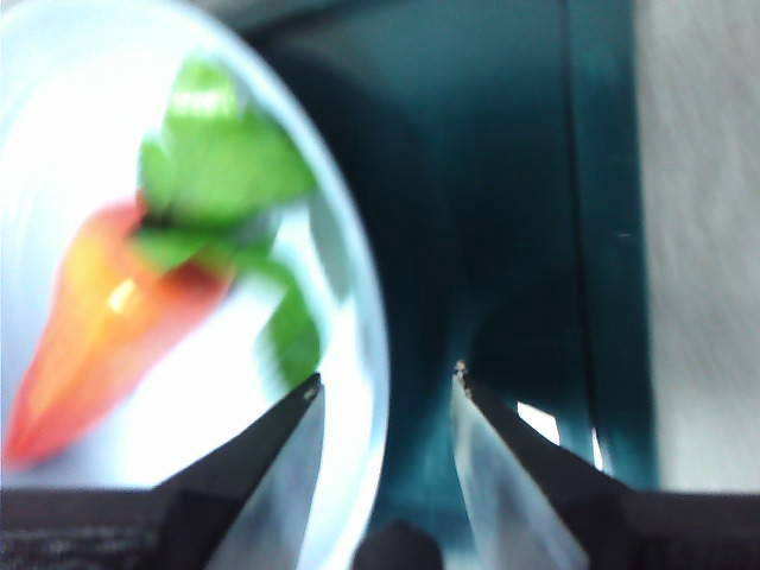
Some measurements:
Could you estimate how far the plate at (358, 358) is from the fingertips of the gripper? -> Approximately 0.027 m
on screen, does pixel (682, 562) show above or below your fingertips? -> Below
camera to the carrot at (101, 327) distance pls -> Approximately 0.138 m
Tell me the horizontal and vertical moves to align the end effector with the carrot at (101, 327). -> Left 0.075 m; up 0.012 m
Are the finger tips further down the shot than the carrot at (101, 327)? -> Yes
